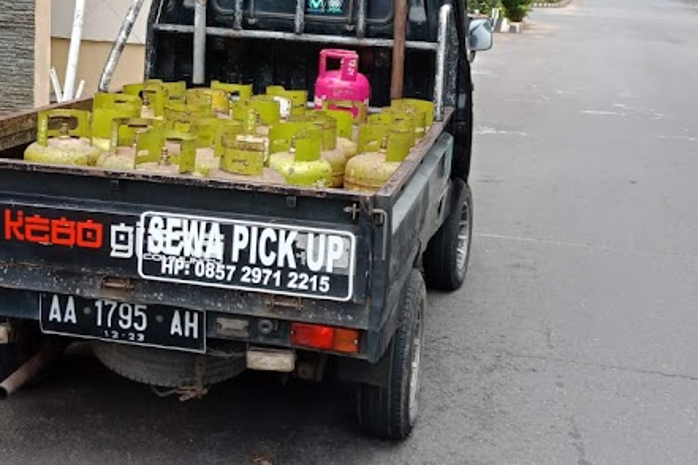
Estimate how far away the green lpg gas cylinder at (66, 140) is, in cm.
472.7
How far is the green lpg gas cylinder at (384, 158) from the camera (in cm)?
469.9
